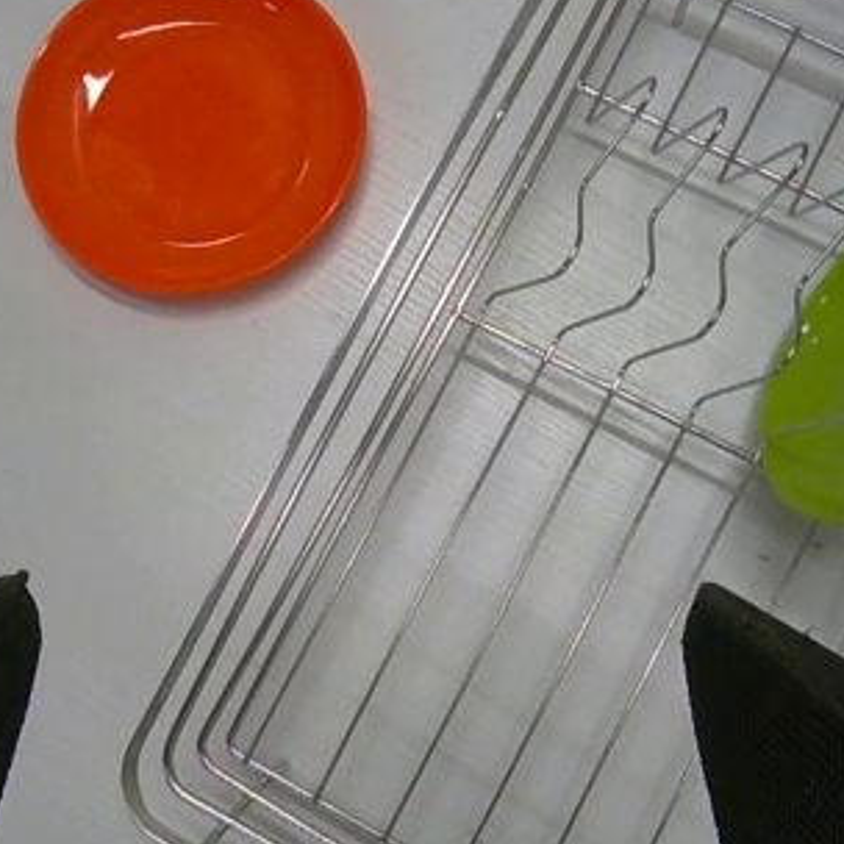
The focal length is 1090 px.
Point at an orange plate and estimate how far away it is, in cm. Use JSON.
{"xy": [190, 137], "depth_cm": 47.2}
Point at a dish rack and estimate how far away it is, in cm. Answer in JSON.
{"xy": [417, 731], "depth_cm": 43.8}
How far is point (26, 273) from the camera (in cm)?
47.5
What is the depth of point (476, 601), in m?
0.443
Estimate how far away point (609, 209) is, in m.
0.460
